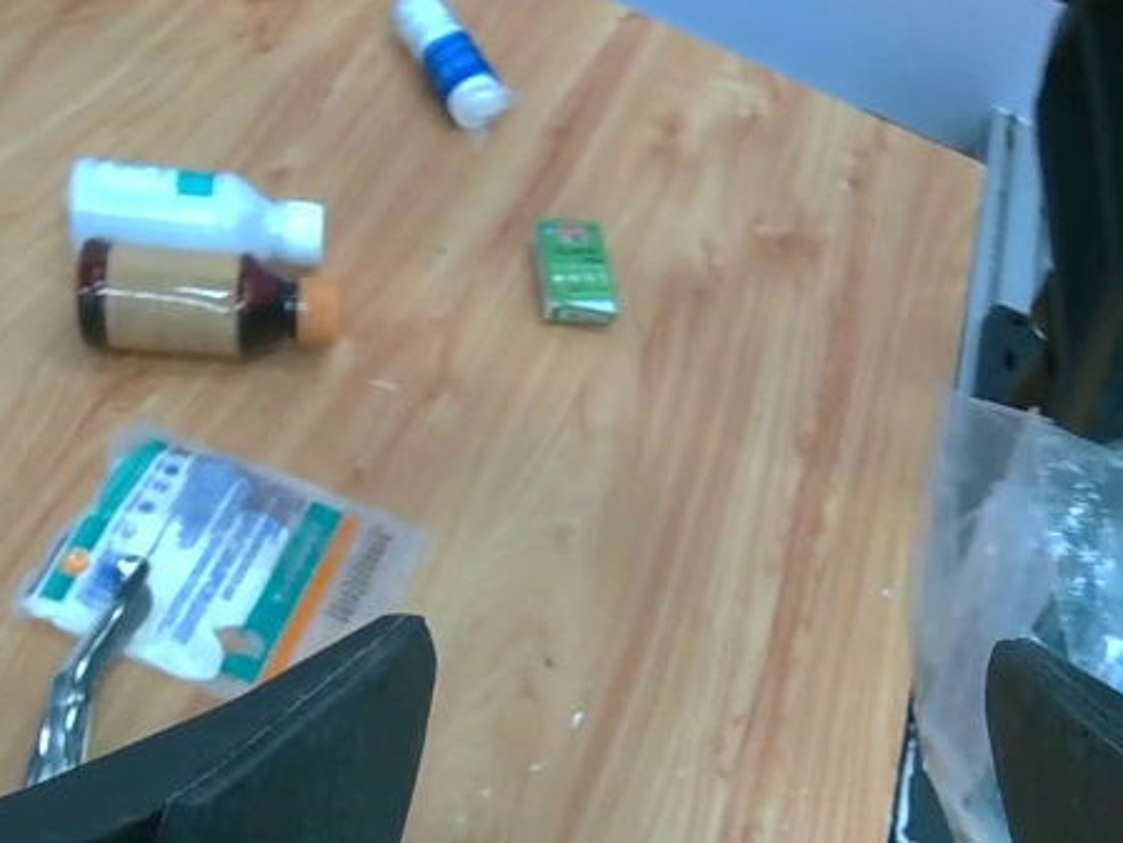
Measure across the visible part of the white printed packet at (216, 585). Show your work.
True span ≈ 8.9 cm
Opposite edges: (180, 675), (264, 469)
Span in the image = √((264 - 180)² + (675 - 469)²) = 222 px
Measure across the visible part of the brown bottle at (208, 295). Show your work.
True span ≈ 4.2 cm
Opposite edges: (202, 354), (213, 252)
Span in the image = √((213 - 202)² + (354 - 252)²) = 103 px
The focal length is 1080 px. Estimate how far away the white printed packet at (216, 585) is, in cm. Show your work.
Distance from the camera = focal length · true span / span in the image = 1080 · 8.9 / 222 = 43.3 cm
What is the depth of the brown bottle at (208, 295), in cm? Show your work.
Distance from the camera = focal length · true span / span in the image = 1080 · 4.2 / 103 = 44.0 cm
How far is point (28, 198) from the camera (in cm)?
48.2
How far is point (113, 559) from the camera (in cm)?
39.2
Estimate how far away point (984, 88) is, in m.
0.764
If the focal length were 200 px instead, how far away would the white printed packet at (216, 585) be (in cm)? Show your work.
Distance from the camera = focal length · true span / span in the image = 200 · 8.9 / 222 = 8.0 cm
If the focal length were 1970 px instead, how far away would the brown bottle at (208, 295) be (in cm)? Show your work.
Distance from the camera = focal length · true span / span in the image = 1970 · 4.2 / 103 = 80.3 cm
